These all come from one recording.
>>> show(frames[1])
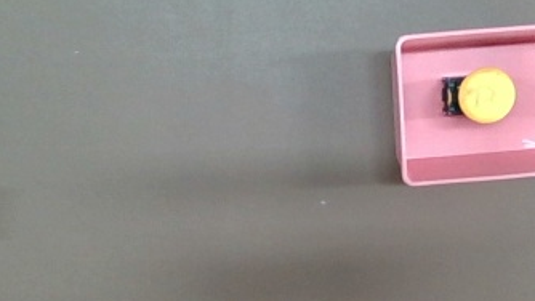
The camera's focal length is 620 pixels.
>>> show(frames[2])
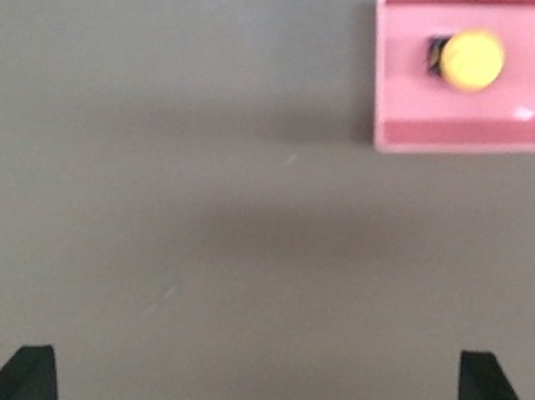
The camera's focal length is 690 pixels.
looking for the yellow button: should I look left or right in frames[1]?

right

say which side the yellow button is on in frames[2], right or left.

right

